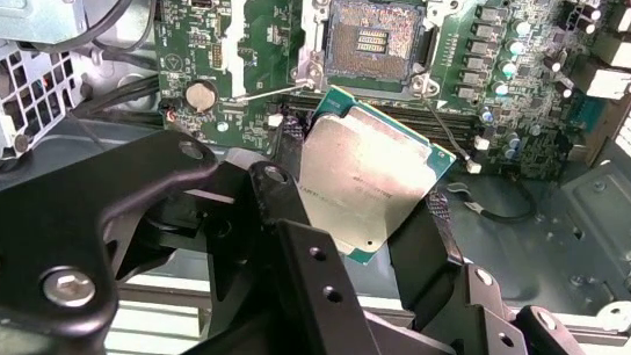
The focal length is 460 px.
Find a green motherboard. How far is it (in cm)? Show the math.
Location: (471, 29)
Edge pixels: (158, 54), (593, 54)
Apparent size = 593 - 158 = 435 px
Actual size ≈ 29.0 cm
Distance from the camera = focal length × actual size / apparent size = 460 × 29.0 / 435 = 30.7 cm
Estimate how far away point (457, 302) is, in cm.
11.0
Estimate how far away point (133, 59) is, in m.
0.33
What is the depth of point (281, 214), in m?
0.10
